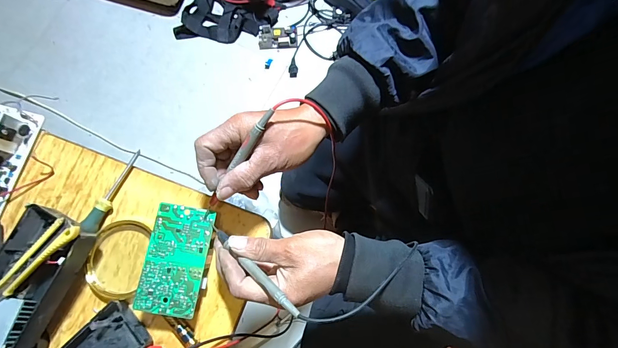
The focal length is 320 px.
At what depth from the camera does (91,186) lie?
403 millimetres

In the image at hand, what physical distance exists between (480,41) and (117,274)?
0.438 meters

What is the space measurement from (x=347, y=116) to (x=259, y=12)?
865 millimetres

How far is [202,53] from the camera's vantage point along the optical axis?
1.046 meters

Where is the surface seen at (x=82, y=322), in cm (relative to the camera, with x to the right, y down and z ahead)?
(-26.1, 17.1, 36.4)

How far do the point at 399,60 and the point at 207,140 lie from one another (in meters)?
0.214

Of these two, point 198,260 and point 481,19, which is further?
point 198,260

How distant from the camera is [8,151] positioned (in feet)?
1.305

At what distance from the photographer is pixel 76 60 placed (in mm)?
1027

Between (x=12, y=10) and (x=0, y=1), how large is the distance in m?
0.048

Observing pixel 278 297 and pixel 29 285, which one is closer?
pixel 278 297

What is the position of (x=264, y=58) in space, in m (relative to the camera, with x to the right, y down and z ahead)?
(-0.143, -0.370, 1.050)

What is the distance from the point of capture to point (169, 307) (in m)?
0.335

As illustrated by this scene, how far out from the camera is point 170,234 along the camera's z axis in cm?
35.3

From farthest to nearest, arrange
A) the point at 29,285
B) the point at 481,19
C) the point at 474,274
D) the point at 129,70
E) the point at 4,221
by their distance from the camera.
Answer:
the point at 129,70 → the point at 4,221 → the point at 29,285 → the point at 474,274 → the point at 481,19

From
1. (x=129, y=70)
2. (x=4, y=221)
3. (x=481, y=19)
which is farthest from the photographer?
(x=129, y=70)

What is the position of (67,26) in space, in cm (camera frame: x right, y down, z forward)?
(-79.5, -48.4, 106.8)

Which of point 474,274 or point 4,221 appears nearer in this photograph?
point 474,274

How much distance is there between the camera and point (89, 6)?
42.95 inches

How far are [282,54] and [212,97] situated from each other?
261mm

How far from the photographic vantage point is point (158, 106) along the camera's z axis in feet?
3.282

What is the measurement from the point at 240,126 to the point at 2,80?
1143 mm

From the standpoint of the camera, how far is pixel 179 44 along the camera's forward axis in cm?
105.1
